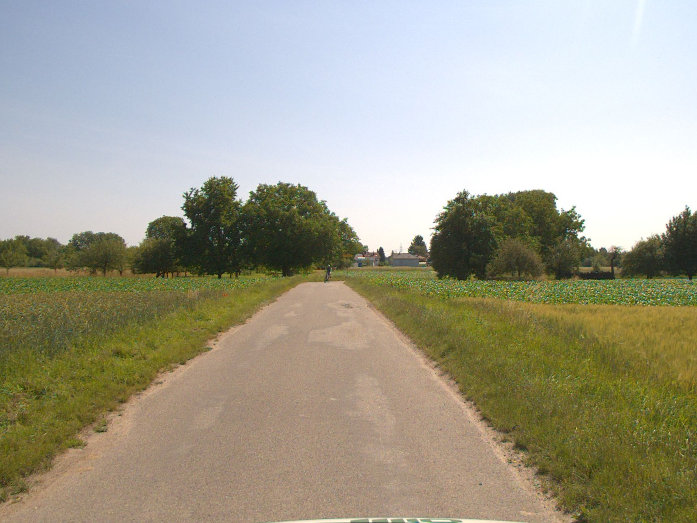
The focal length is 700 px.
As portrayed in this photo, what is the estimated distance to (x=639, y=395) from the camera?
6406 millimetres

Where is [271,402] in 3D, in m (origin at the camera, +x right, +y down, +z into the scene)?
(-0.84, 1.48, 7.74)

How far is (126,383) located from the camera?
28.2 ft

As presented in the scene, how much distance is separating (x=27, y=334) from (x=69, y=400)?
4.05 metres

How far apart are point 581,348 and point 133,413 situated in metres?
6.92

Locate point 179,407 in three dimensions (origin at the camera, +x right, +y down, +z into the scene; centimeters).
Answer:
(-185, 153, 777)

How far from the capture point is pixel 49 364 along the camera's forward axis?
31.8ft

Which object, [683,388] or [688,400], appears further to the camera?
[683,388]

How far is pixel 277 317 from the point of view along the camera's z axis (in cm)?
1945

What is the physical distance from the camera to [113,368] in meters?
9.45

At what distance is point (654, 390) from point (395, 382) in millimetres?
3182

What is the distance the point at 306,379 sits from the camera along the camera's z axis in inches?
359

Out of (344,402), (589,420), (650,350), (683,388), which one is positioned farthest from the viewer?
(650,350)

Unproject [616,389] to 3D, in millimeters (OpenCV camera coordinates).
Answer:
(2635, 1199, 6854)

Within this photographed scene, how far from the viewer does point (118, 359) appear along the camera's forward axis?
34.8 feet

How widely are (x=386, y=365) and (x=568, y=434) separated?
16.2 feet

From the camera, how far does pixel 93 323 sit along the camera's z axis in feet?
41.3

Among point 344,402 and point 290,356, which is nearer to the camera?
point 344,402

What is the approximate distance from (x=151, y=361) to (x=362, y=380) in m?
3.51

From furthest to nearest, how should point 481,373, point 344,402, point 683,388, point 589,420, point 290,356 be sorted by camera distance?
1. point 290,356
2. point 481,373
3. point 344,402
4. point 683,388
5. point 589,420

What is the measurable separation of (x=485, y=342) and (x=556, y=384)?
3.35 meters

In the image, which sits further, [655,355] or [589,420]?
[655,355]

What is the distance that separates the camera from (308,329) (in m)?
15.7
